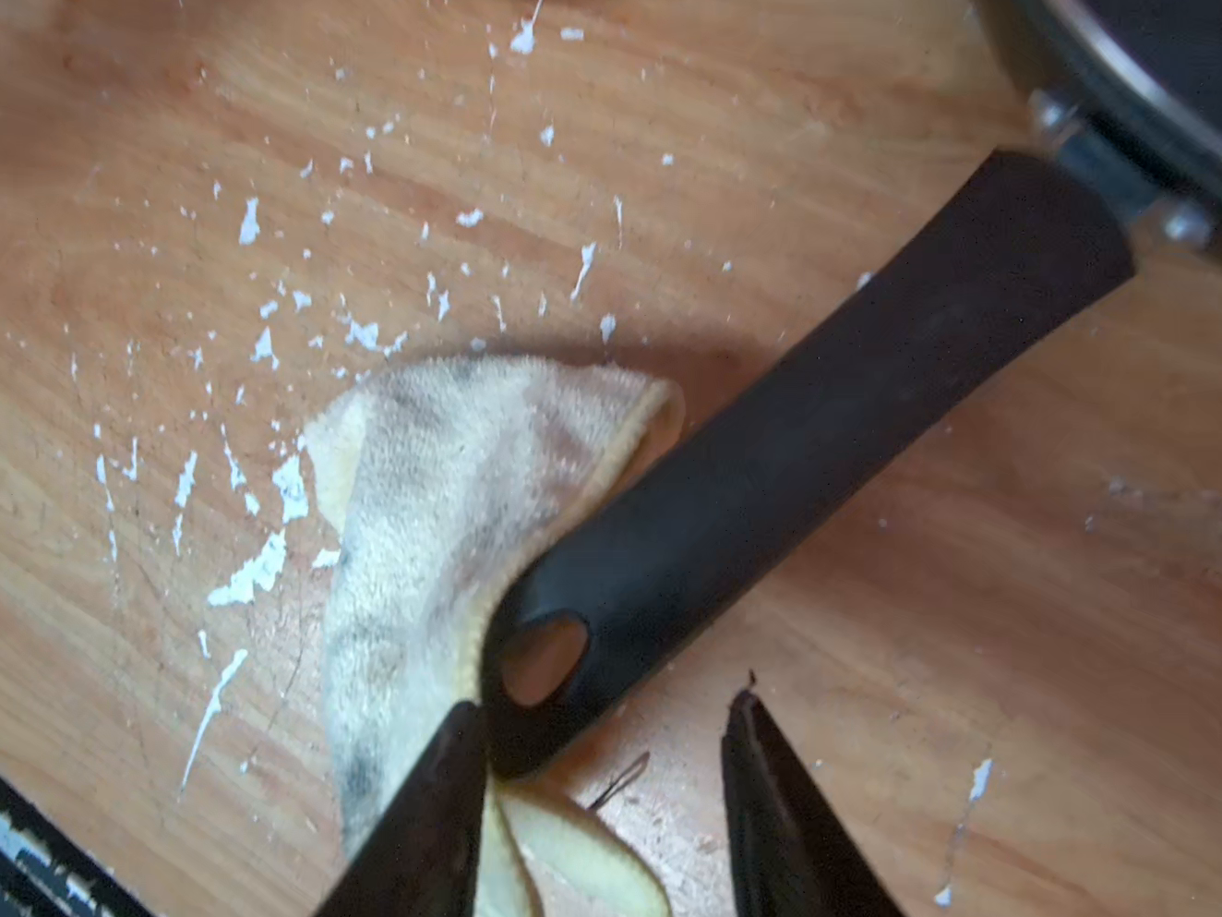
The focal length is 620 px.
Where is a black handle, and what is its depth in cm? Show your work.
Position in the image: (1018, 257)
Edge pixels: (731, 403), (825, 517)
Size in the image = sqrt((825 - 731)**2 + (517 - 403)**2) = 148 px
Real size ~ 2.7 cm
Depth = focal length * real size / size in the image = 620 * 2.7 / 148 = 11.3 cm
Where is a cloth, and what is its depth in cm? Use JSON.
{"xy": [464, 456], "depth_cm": 19.4}
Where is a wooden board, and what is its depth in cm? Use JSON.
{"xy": [1166, 591], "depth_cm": 18.9}
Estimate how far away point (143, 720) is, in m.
0.240
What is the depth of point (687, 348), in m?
0.228
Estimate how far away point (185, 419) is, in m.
0.260
